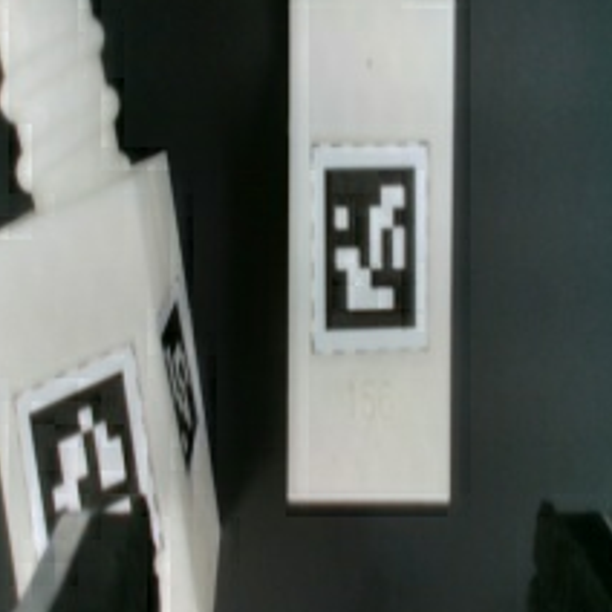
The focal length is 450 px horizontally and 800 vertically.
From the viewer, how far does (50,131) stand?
0.328ft

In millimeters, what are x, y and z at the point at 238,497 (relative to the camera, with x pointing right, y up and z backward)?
(-19, -31, -131)

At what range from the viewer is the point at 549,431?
134mm

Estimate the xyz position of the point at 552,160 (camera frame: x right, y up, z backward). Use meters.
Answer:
(0.073, 0.024, -0.134)

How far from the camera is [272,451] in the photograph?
0.431 ft

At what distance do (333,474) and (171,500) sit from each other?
0.113ft

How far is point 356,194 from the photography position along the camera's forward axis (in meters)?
0.097

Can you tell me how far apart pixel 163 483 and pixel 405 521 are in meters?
0.071

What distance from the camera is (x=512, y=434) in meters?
0.134

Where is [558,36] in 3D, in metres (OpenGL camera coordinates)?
(0.074, 0.045, -0.133)

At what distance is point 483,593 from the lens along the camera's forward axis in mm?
133

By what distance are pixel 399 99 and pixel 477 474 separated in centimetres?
7.1

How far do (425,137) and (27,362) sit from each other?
0.288ft

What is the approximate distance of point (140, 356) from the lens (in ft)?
0.317

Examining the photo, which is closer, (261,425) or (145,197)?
(145,197)

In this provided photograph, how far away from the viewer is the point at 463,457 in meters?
0.133

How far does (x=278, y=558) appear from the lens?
131mm

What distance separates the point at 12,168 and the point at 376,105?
0.336 feet

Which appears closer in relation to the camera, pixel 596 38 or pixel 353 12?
pixel 353 12

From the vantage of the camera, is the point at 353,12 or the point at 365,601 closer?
the point at 353,12
